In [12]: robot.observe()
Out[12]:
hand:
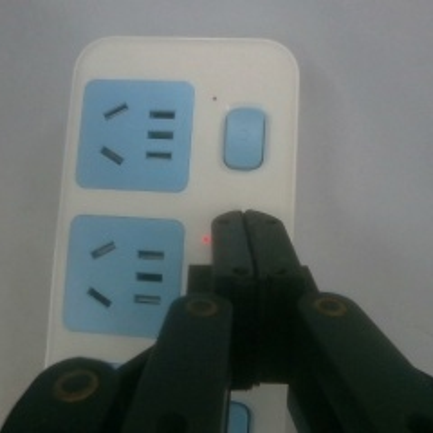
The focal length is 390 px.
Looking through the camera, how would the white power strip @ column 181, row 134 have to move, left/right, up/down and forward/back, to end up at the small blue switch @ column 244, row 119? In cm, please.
right by 1.8, up by 0.4 and back by 0.3
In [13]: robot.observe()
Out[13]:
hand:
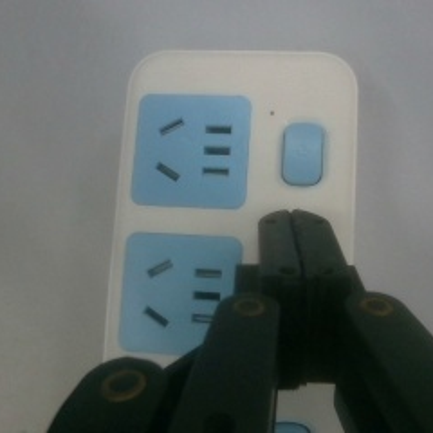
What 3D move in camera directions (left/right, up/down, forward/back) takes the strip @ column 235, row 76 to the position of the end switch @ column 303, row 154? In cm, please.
right by 2.0, down by 2.4 and back by 0.5
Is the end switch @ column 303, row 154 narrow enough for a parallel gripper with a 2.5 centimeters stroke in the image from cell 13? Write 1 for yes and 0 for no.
1
